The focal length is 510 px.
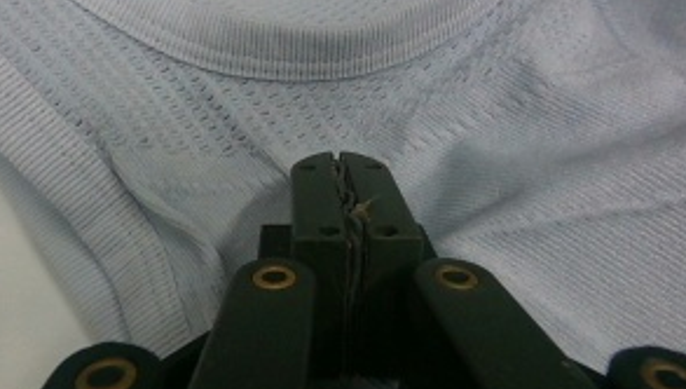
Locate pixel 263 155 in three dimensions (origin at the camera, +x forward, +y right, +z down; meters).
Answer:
(0.109, -0.017, -0.008)

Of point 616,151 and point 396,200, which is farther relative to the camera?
point 616,151

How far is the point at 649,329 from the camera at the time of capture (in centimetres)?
10.7

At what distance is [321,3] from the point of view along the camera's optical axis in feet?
0.422

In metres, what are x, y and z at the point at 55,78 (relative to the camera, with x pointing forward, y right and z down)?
(0.097, -0.059, -0.024)

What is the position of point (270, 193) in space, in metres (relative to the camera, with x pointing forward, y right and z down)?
(0.105, -0.015, 0.000)

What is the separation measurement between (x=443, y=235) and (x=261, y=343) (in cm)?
5.9

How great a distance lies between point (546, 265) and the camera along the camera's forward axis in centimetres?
10.7

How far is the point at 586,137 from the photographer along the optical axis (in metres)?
0.123

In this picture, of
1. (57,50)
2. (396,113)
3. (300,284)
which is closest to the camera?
(300,284)

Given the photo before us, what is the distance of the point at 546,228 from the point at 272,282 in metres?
0.063

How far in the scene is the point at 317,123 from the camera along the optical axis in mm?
116

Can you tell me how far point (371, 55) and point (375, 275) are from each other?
0.061m

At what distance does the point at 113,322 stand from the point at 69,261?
0.015m

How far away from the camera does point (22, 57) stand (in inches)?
3.73

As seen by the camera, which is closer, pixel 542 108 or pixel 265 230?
pixel 265 230

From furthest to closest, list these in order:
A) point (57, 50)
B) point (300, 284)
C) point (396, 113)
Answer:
point (396, 113), point (57, 50), point (300, 284)

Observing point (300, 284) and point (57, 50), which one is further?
point (57, 50)

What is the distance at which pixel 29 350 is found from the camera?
9.8 centimetres

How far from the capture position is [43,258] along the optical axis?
0.322 feet

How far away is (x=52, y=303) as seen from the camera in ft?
0.335
